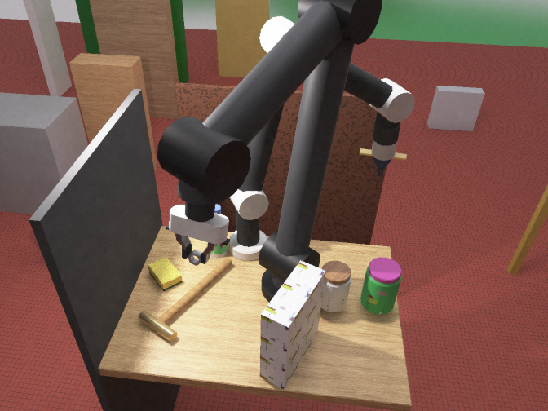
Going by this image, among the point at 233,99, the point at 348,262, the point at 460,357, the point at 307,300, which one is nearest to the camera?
the point at 233,99

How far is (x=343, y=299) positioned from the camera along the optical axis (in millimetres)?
1187

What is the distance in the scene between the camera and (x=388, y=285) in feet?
3.746

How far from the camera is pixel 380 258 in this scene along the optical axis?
3.898 ft

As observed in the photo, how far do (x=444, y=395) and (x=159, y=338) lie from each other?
1317mm

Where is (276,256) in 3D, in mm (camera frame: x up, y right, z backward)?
(-127, 5, -1162)

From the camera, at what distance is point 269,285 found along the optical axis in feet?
4.044

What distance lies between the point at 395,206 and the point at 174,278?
192.6cm

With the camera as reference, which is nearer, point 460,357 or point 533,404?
point 533,404

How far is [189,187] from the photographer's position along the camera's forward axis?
78.0cm

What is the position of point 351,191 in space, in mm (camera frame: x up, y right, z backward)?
(53, 290, -1743)

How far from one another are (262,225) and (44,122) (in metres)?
1.341

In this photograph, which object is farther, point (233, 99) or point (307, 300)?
point (307, 300)

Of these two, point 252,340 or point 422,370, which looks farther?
point 422,370

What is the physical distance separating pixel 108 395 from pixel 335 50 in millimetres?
964

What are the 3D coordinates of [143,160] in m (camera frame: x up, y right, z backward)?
(0.122, -0.352, -1.246)

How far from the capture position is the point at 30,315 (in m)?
2.153

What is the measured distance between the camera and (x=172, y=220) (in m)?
0.841

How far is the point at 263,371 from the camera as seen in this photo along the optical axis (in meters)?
1.041

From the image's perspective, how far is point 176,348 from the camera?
1.113 meters

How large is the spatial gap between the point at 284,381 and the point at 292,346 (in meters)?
0.097

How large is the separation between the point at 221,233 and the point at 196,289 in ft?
1.463

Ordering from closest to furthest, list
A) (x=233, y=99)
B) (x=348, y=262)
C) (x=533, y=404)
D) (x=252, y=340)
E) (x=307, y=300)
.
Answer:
(x=233, y=99) < (x=307, y=300) < (x=252, y=340) < (x=348, y=262) < (x=533, y=404)
